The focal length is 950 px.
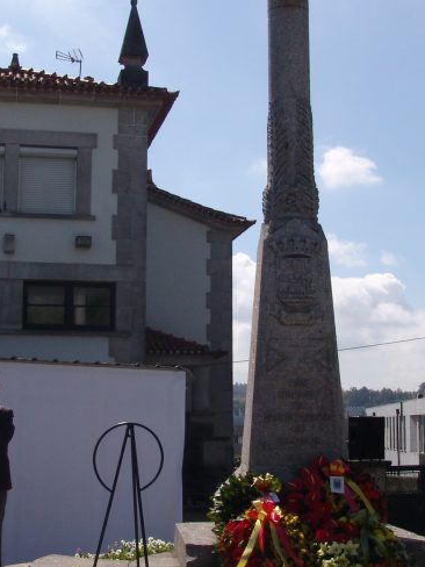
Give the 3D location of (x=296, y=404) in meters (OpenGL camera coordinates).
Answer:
(0.77, -1.11, -8.72)

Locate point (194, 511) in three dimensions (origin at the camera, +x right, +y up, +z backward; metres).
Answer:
(-0.33, -4.20, -17.57)

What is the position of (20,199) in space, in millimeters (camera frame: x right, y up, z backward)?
(-3924, 1720, -19438)

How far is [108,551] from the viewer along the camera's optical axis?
10470 millimetres

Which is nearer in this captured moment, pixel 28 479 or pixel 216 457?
pixel 28 479

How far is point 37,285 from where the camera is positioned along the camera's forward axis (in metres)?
19.2

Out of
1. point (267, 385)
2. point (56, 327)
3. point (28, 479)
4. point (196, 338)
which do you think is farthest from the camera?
point (196, 338)

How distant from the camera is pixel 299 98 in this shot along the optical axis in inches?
358

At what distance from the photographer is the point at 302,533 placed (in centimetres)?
750

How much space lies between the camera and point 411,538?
25.7 feet

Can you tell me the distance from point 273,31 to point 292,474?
4227 millimetres

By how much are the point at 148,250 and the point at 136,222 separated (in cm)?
290

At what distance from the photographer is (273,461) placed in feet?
28.4

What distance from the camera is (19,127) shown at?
1952cm

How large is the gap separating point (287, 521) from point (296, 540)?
21cm

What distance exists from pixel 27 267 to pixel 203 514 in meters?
6.05

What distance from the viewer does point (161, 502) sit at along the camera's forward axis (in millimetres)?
12063

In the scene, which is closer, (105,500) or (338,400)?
(338,400)

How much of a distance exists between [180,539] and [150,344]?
11.9 metres

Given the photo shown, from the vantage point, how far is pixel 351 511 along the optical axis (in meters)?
7.79

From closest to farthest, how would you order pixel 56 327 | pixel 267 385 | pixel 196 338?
1. pixel 267 385
2. pixel 56 327
3. pixel 196 338

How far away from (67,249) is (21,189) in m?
1.57

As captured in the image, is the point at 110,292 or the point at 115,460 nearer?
the point at 115,460
